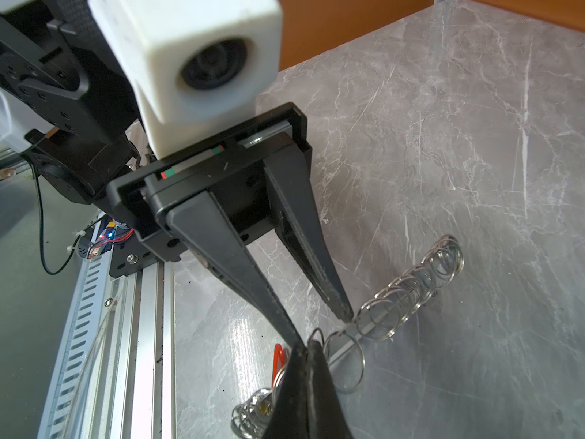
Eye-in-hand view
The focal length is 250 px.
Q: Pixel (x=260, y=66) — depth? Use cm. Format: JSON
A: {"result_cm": 7.8}
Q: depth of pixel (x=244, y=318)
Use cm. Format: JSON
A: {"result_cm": 25.9}
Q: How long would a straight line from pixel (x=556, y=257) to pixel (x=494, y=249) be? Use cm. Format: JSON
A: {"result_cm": 4.8}
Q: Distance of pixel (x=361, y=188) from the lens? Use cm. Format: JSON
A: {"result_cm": 31.0}
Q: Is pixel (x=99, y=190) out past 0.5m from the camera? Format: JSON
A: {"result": false}
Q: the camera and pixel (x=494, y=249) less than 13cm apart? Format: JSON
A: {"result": false}
